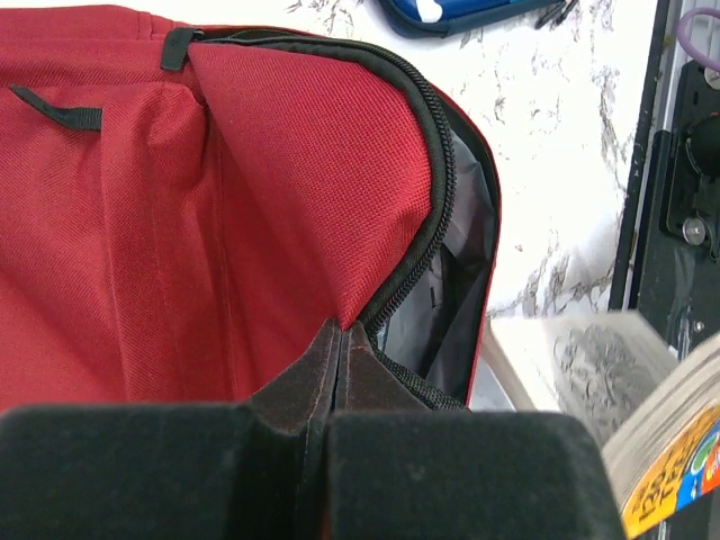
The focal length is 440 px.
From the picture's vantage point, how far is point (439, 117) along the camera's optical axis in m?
0.142

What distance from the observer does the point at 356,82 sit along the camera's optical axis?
14.8cm

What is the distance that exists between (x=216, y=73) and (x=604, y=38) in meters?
0.441

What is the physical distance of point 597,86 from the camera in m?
0.441

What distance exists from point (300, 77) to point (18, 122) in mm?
179

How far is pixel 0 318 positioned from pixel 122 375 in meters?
0.063

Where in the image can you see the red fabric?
(225, 203)

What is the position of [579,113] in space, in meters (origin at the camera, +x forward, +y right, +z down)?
(0.431, 0.214, -0.160)

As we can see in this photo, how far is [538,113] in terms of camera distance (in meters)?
0.415

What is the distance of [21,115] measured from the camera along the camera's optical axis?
234mm

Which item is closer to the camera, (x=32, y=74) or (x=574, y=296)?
(x=32, y=74)

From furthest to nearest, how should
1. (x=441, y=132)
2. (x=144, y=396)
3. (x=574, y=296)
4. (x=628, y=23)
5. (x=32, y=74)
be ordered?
(x=628, y=23), (x=574, y=296), (x=32, y=74), (x=144, y=396), (x=441, y=132)

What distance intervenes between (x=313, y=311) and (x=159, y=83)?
0.533 feet

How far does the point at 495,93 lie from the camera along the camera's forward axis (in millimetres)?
403

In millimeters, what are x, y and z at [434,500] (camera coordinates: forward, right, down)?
(30, 5, 15)

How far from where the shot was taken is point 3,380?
0.210 m

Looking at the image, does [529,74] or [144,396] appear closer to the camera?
[144,396]

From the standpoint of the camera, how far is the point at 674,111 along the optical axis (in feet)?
1.530
